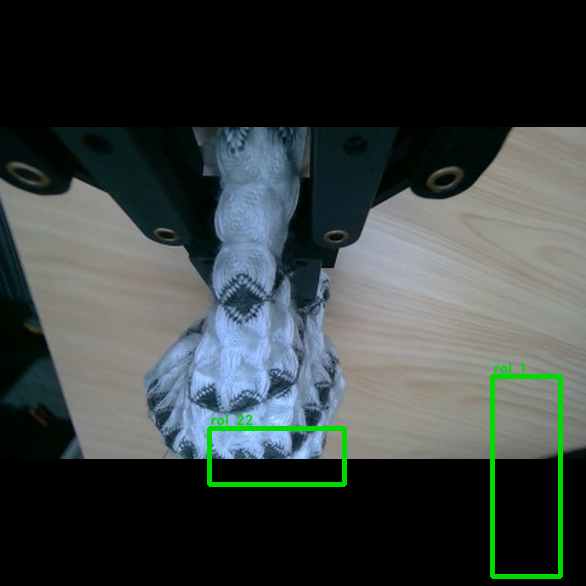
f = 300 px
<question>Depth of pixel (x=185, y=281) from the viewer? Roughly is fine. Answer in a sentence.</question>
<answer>Looking through the camera, pixel (x=185, y=281) is about 18 cm away.</answer>
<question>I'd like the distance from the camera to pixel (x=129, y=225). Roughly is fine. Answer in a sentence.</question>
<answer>Pixel (x=129, y=225) appears at a camera distance of 16 cm.</answer>
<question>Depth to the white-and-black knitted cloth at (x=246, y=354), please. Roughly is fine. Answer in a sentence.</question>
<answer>The z-distance from the camera to the white-and-black knitted cloth at (x=246, y=354) is 7 cm.</answer>
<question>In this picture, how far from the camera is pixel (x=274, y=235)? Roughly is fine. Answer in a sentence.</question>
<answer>The camera depth at pixel (x=274, y=235) is 7 cm.</answer>
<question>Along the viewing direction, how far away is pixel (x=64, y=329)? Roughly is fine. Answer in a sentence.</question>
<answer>In camera coordinates, pixel (x=64, y=329) has a depth of 22 cm.</answer>
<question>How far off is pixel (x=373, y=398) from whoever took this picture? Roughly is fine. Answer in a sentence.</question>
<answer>The camera is separated from pixel (x=373, y=398) by 25 cm.</answer>
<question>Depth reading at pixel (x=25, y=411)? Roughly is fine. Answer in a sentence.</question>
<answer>The camera is separated from pixel (x=25, y=411) by 168 cm.</answer>
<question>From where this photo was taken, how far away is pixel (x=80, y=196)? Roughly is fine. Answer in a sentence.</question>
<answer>Pixel (x=80, y=196) lies at roughly 15 cm from the camera.</answer>
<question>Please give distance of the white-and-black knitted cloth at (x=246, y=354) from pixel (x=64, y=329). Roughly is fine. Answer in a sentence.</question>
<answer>Measured point to point, the white-and-black knitted cloth at (x=246, y=354) and pixel (x=64, y=329) are 22 cm apart.</answer>
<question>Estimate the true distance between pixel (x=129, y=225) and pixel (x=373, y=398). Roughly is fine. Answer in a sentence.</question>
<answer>The actual distance between pixel (x=129, y=225) and pixel (x=373, y=398) is close to 21 cm.</answer>
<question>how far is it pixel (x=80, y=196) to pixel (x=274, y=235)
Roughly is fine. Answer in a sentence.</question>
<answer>The distance from pixel (x=80, y=196) to pixel (x=274, y=235) is 14 cm.</answer>
